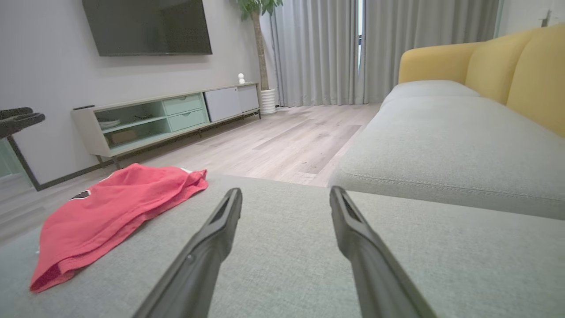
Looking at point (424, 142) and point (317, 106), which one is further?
point (317, 106)

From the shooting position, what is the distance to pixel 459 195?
404 millimetres

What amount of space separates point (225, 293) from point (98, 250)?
0.650 feet

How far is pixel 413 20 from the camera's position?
261.2 centimetres

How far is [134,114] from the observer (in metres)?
1.931

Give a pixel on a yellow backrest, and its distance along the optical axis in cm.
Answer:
(508, 66), 104.4 cm

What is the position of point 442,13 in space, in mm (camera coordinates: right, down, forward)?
(1877, -1920, 2444)

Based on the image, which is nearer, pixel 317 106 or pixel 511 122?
pixel 511 122

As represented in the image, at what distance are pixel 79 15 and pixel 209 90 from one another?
1106 mm

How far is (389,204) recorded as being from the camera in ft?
1.015

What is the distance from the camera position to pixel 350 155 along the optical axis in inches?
23.02

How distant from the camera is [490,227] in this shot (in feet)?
0.789

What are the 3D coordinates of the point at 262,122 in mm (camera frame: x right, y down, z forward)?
(-268, -710, 2856)

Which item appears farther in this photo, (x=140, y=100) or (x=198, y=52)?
(x=198, y=52)

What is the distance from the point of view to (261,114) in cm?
331.7

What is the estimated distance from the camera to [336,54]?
319.5 centimetres

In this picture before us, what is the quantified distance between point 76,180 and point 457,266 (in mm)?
2274

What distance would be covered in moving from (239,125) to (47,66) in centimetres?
179.0
